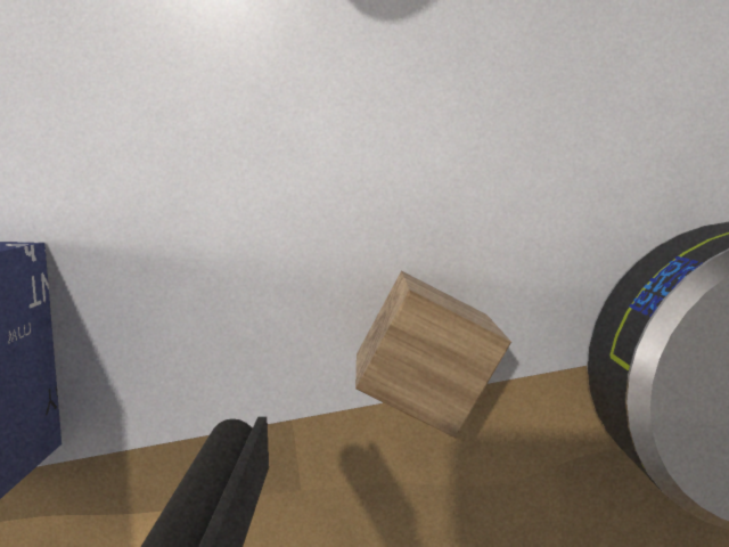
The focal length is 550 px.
the surface at (203, 169) distance from viewpoint ... 16.7 cm
the cube at (428, 354) range from camera ... 14.6 cm
the can at (719, 359) depth from viewpoint ... 14.2 cm
depth of the surface at (445, 254) ... 17.2 cm
dist the cube at (428, 354) to the can at (719, 359) ... 7.4 cm
Distance (the surface at (203, 169), the surface at (113, 2)) ... 5.3 cm
distance the surface at (80, 55) to the surface at (445, 254) ... 12.4 cm
distance the surface at (720, 145) to the surface at (439, 271) ... 9.2 cm
